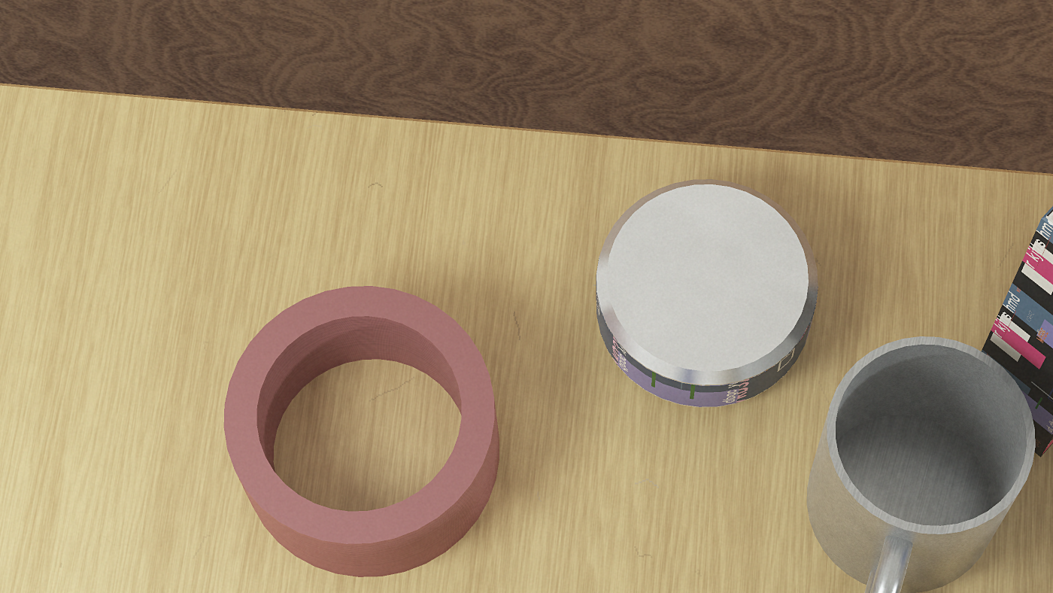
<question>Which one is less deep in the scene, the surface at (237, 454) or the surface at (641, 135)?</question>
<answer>The surface at (237, 454)</answer>
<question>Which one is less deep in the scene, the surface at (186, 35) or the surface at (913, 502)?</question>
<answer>The surface at (913, 502)</answer>
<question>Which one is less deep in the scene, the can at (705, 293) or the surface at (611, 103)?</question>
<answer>The can at (705, 293)</answer>
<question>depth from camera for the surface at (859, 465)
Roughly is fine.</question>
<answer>About 35 inches</answer>
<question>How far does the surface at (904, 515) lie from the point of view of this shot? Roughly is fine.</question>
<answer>About 35 inches</answer>
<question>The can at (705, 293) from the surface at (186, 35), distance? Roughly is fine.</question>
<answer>About 22 inches</answer>
